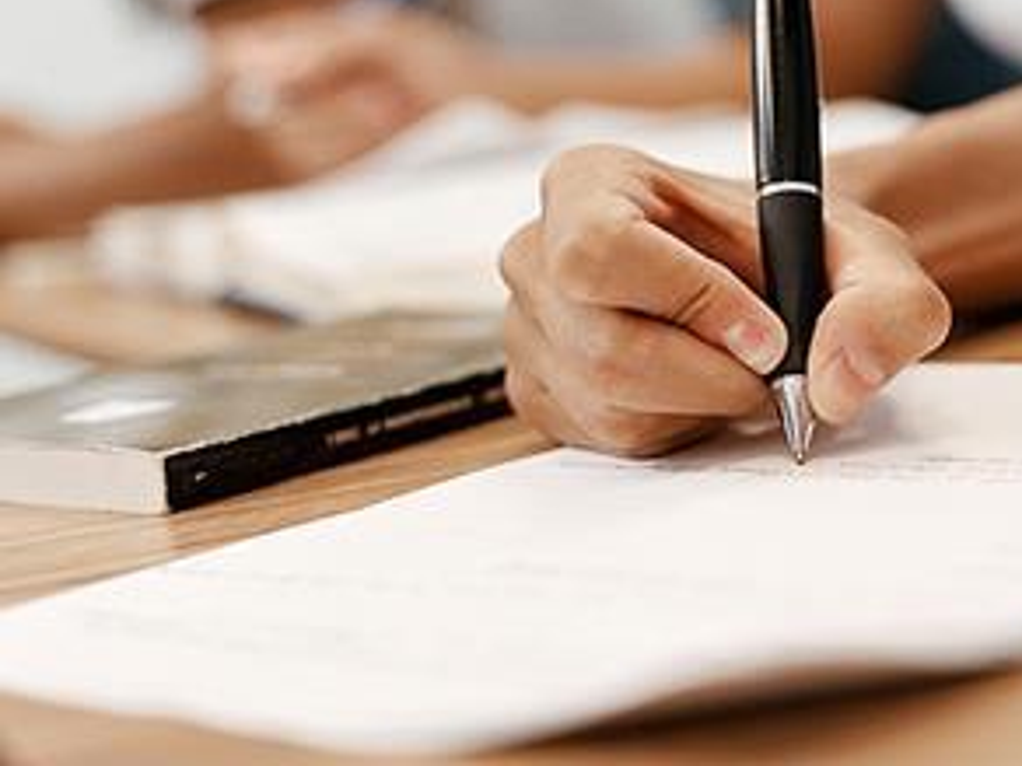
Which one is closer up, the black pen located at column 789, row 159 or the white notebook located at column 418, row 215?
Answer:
the black pen
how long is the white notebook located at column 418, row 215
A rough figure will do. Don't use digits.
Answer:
twenty-nine centimetres
